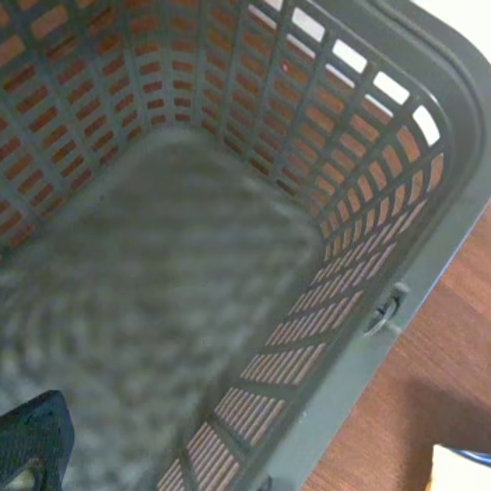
The grey basket at (235,155) lies roughly 428 millimetres from the fingertips.
